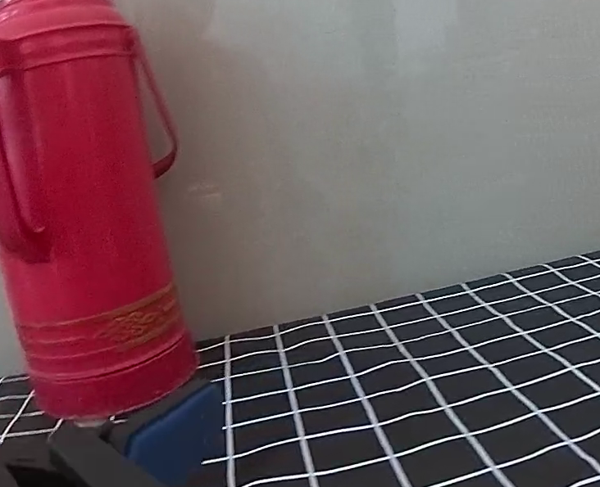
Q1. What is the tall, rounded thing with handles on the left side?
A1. It looks like a vacuum flask for keeping drinks hot.

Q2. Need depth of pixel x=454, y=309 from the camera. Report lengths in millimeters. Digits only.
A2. 528

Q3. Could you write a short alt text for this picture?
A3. A red flask stands on a black-and-white checked surface against a plain pale wall.

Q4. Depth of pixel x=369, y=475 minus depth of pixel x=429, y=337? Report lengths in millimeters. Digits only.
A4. -168

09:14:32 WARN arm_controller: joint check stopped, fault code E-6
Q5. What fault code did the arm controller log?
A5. E-6

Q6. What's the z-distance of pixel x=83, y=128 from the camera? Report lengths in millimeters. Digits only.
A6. 409

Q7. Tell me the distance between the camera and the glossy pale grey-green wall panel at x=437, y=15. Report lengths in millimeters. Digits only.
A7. 560

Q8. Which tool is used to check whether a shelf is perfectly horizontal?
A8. A spirit level

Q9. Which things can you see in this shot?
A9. I can see a red flask, a dark cloth with white grid lines, a plain greyish wall, and black and blue gripper parts at the bottom edge.

